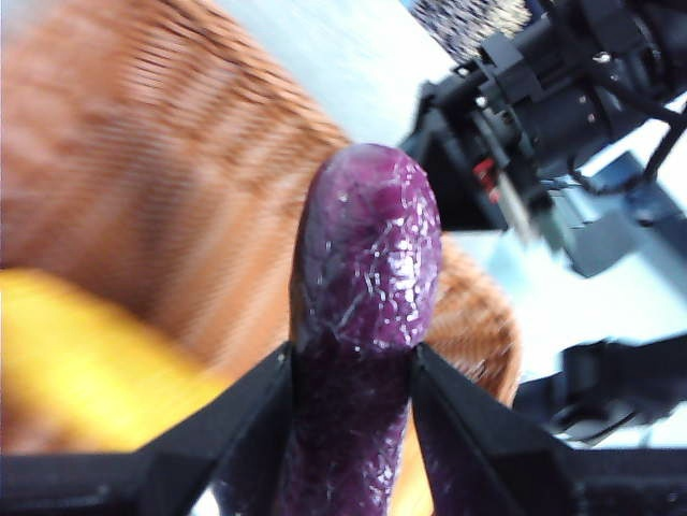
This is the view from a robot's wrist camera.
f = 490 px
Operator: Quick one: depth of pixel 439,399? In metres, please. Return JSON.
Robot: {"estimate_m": 0.096}
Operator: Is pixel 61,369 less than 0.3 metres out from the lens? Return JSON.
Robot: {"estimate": true}
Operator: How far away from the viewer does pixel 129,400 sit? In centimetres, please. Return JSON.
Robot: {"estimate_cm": 9.7}
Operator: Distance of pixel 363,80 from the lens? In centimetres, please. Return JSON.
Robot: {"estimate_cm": 64.5}
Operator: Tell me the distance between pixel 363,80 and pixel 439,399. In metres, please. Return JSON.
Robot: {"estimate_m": 0.609}
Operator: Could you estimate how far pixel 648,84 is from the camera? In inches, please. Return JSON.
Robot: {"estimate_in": 10.0}
